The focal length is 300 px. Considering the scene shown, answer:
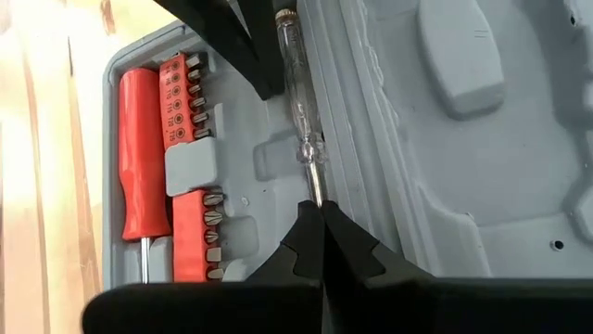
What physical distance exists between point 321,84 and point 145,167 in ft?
0.313

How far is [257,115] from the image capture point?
0.467 feet

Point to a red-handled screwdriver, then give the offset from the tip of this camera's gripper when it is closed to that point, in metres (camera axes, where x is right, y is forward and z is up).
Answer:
(140, 159), offset (-0.087, 0.041, 0.023)

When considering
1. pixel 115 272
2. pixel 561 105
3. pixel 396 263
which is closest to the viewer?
pixel 396 263

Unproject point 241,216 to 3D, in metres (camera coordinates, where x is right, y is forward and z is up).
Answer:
(-0.024, 0.139, -0.023)

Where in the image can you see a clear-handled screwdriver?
(296, 88)

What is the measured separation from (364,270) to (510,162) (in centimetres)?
8.9

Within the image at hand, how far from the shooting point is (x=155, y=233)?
0.474ft

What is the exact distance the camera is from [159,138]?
160 millimetres

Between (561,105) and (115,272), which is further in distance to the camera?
(115,272)

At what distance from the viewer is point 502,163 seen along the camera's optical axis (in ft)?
0.379

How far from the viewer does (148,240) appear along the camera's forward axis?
0.145 meters

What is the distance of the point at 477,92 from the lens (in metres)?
0.118

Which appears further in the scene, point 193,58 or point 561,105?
point 193,58

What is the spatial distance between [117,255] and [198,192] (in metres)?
0.053

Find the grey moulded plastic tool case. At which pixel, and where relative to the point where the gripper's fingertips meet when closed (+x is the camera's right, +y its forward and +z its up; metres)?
(482, 167), offset (0.063, 0.008, 0.018)

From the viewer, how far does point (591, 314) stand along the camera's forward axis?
0.036 m

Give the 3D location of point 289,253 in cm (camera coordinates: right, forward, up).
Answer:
(-0.1, 6.9, -2.0)

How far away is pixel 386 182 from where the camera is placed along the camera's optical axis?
11.5cm
